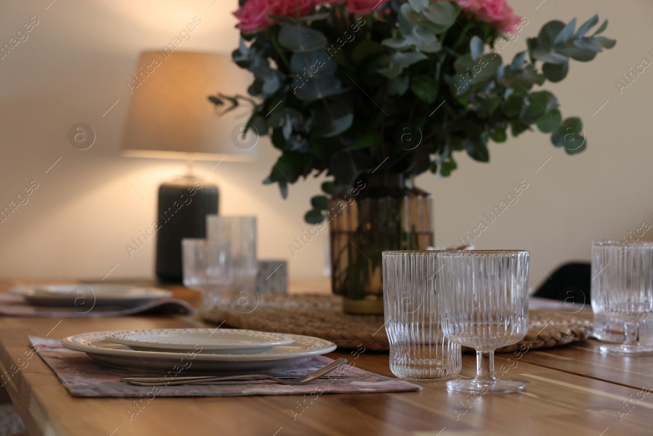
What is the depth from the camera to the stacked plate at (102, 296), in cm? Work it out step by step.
Edges: (12, 292), (172, 293)
Actual size across the line of sight ≈ 30.0 cm
Size in pixels = √((172 − 12)² + (293 − 292)²) = 160 px
Focal length ≈ 660 px
Depth = focal length × actual size / size in pixels = 660 × 30.0 / 160 = 123.8 cm
